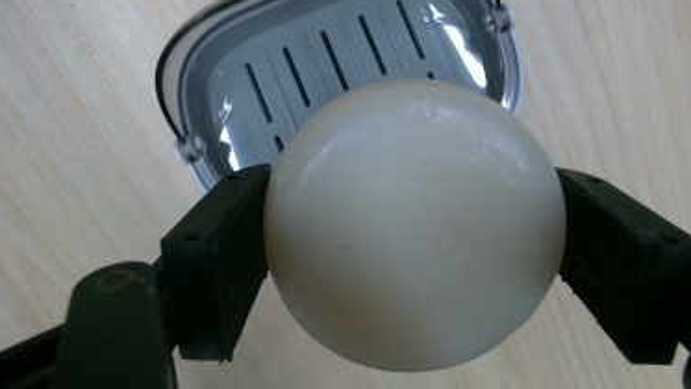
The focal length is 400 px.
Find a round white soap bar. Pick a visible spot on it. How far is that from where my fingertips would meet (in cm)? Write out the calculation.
Where the fingertips would meet: pixel (405, 189), depth ≈ 11.2 cm
Round white soap bar: pixel (415, 204), depth ≈ 7.8 cm
Ahead = object depth - fingertip depth = 7.8 - 11.2 = -3.4 cm
Right of the fingertips ≈ -0.1 cm
Down from the fingertips ≈ 0.1 cm
Distance = √(ahead² + right² + down²) = √((-3.4)² + (-0.1)² + 0.1²) = 3.4 cm
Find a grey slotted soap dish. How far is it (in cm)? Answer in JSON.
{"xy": [389, 13], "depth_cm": 18.1}
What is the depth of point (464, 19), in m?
0.186
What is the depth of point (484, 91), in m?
0.197
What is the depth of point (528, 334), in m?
0.243
